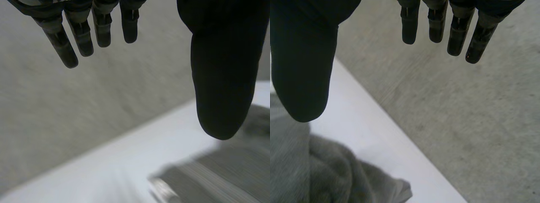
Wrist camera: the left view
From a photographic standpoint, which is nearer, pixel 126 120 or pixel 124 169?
pixel 124 169

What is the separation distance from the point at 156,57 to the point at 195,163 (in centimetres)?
53.0

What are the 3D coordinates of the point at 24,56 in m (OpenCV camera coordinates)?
(-0.397, -0.164, 0.587)

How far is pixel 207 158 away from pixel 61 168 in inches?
19.26

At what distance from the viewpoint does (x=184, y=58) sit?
0.85 meters

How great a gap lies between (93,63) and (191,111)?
0.46 metres

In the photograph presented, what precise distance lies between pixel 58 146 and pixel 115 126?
9.82 inches

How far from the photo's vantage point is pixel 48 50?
61.3 cm

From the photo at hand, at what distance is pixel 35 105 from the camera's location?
620mm

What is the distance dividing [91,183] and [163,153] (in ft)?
0.71

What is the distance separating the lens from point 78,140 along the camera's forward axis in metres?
0.69

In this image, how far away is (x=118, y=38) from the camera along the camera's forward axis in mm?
707

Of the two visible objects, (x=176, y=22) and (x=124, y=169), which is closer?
(x=124, y=169)

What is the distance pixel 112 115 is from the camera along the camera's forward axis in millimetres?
737

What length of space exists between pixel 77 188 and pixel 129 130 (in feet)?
1.08

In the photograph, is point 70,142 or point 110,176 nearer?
point 110,176

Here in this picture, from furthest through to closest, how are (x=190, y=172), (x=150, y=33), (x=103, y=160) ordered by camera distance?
(x=150, y=33) > (x=103, y=160) > (x=190, y=172)

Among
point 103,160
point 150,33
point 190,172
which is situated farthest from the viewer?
point 150,33

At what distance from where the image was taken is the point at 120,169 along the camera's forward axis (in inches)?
18.36

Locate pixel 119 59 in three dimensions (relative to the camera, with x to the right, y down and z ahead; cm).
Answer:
(-6.7, -18.7, 72.1)

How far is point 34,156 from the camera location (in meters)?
0.64

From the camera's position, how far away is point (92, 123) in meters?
0.71

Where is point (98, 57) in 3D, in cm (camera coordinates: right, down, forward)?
(-15.5, -18.9, 68.5)
